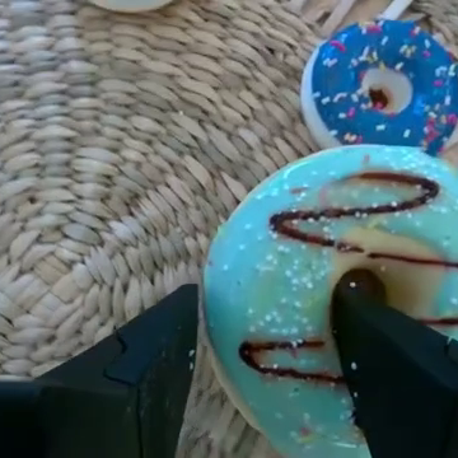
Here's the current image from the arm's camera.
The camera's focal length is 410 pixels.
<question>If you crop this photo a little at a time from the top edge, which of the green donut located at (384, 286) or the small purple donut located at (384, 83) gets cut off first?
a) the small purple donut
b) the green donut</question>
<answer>a</answer>
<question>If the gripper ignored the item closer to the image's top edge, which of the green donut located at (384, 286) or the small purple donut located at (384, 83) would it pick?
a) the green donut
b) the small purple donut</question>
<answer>a</answer>
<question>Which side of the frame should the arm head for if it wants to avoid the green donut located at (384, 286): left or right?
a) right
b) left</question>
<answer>b</answer>
